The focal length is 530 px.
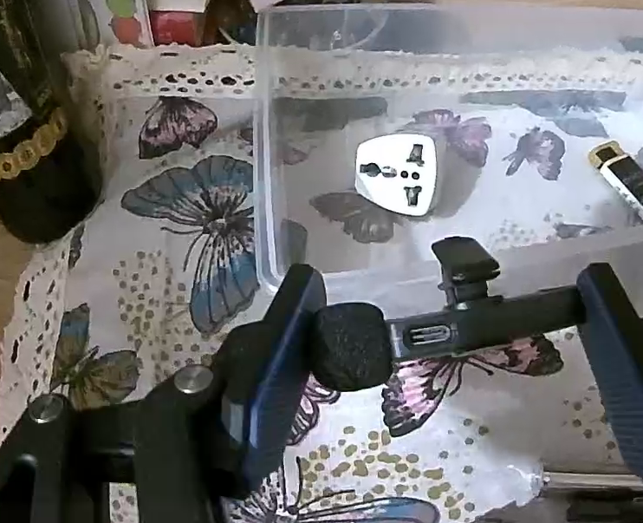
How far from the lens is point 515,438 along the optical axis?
0.646ft

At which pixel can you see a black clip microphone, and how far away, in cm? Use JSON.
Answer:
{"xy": [442, 325], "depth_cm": 11.0}

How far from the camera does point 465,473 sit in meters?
0.19

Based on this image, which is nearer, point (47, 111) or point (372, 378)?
point (372, 378)

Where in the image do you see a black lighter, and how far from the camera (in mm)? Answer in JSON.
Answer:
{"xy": [634, 179], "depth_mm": 251}

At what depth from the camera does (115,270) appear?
0.24 meters

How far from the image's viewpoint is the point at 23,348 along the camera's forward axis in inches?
8.94

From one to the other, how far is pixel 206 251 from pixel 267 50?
9.5cm

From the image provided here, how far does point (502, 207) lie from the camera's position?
26.3 centimetres

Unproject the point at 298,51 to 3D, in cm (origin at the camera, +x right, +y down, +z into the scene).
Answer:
(-1.5, -10.9, 26.8)

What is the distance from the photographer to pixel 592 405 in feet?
0.66

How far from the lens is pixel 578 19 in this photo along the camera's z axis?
0.835ft

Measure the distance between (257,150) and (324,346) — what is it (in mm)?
100

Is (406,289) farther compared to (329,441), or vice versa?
(329,441)

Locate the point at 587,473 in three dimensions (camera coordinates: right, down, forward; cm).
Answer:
(9.4, 8.7, 17.6)

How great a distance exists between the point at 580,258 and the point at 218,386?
0.429 ft

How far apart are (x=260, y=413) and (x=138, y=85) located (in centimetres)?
24.5

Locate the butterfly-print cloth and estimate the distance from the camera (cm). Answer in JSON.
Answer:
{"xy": [174, 205], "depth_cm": 25.8}

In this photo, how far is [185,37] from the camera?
10.24 inches

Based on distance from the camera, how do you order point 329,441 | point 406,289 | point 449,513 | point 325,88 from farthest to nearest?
point 325,88 → point 329,441 → point 449,513 → point 406,289

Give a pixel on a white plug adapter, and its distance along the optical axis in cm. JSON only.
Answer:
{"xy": [395, 175], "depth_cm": 23.3}
